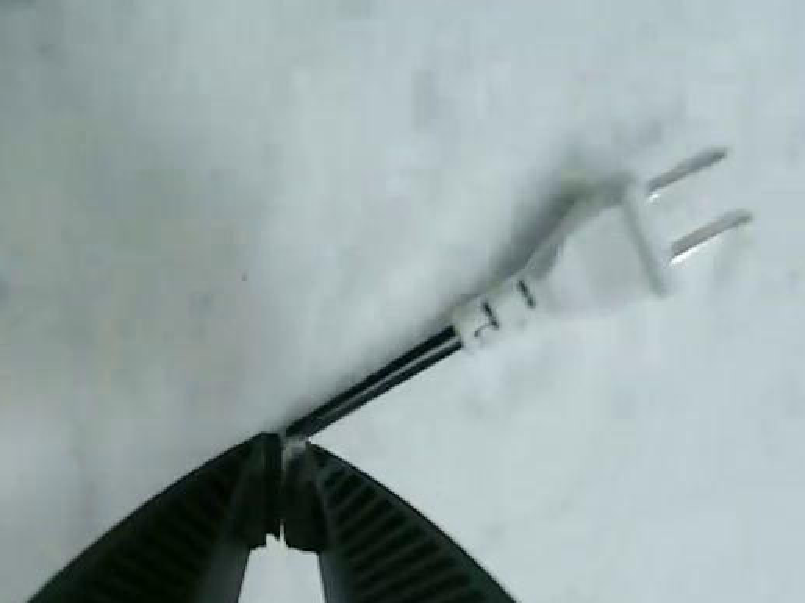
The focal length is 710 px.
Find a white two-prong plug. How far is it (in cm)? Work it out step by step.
Location: (608, 258)
Edge pixels: (581, 198), (613, 306)
Span in pixels = sqrt((613 - 581)^2 + (306 - 198)^2) = 113 px
True span: about 2.3 cm
Distance from the camera = focal length * true span / span in pixels = 710 * 2.3 / 113 = 14.5 cm
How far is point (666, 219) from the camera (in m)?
0.140
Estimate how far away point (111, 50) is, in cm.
12.8
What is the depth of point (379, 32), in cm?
13.0
